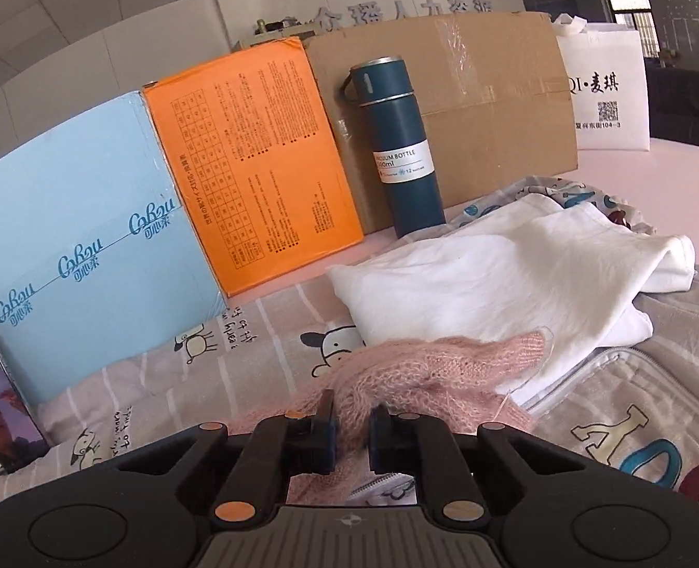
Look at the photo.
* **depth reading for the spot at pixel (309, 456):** 90 mm
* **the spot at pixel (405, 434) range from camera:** 96 mm
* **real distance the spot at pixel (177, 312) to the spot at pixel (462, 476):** 396 mm
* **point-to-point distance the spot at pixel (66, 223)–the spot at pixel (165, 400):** 208 mm
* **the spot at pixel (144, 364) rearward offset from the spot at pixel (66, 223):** 48 mm
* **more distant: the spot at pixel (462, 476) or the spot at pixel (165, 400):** the spot at pixel (165, 400)
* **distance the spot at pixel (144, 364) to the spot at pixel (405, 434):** 348 mm
